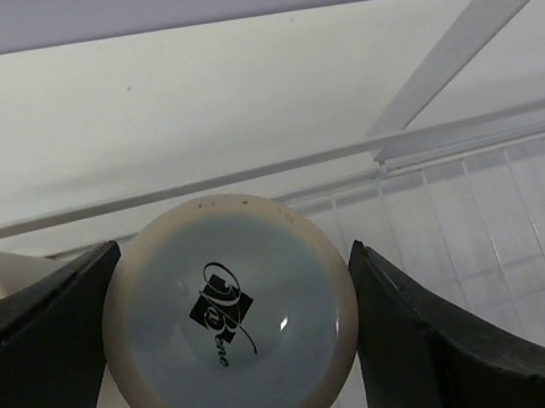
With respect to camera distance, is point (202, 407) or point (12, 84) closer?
point (202, 407)

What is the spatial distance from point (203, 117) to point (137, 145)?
0.147 feet

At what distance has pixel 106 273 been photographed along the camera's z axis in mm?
138

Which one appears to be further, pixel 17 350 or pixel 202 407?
pixel 202 407

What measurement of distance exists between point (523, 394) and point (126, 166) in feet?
0.931

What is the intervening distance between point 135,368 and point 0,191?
0.696 ft

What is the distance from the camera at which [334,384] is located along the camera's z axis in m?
0.135

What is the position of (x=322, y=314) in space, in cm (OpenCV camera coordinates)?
(1.3, 2.9, 13.8)

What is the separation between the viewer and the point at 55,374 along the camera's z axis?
4.13 inches

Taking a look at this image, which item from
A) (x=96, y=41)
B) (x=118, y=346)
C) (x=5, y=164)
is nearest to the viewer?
(x=118, y=346)

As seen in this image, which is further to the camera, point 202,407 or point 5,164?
point 5,164

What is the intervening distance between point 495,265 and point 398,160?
0.109 metres

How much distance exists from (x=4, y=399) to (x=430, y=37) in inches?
13.92

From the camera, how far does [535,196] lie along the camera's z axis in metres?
0.343

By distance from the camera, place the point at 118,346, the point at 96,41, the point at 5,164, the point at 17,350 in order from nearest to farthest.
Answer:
the point at 17,350
the point at 118,346
the point at 5,164
the point at 96,41

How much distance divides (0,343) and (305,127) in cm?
26.9

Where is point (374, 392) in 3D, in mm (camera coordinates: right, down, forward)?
(24, 45, 126)

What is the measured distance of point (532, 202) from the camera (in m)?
0.342

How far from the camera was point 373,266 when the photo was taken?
128 mm

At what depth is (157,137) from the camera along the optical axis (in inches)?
12.55

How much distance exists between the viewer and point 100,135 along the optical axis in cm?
31.4

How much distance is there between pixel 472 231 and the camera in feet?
1.086

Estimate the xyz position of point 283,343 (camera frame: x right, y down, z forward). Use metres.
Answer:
(0.003, 0.037, 0.140)
